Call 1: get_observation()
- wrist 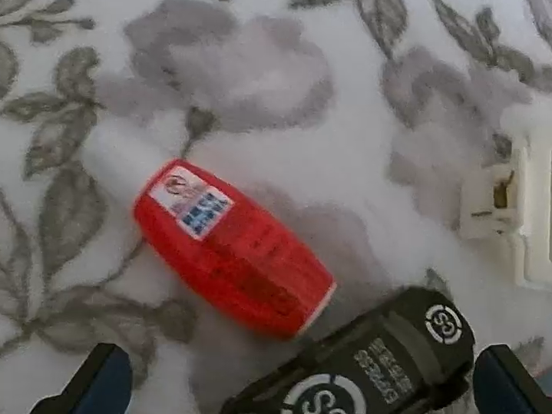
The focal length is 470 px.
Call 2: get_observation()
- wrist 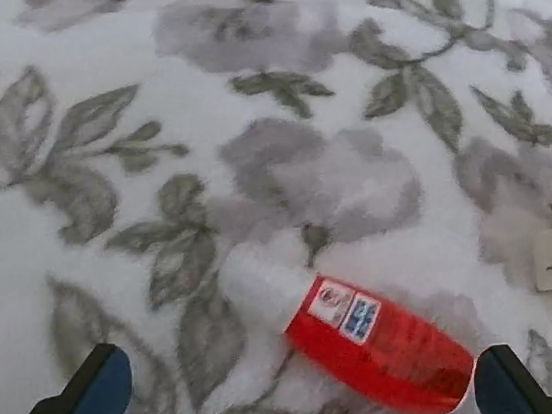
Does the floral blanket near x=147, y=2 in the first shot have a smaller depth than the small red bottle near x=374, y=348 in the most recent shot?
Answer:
No.
